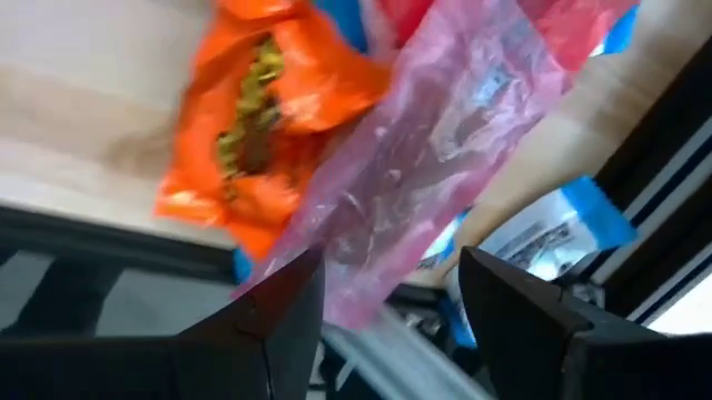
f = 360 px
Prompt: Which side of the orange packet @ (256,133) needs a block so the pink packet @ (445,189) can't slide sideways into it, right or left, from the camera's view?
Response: right

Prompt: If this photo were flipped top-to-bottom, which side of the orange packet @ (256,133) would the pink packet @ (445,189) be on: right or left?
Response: right

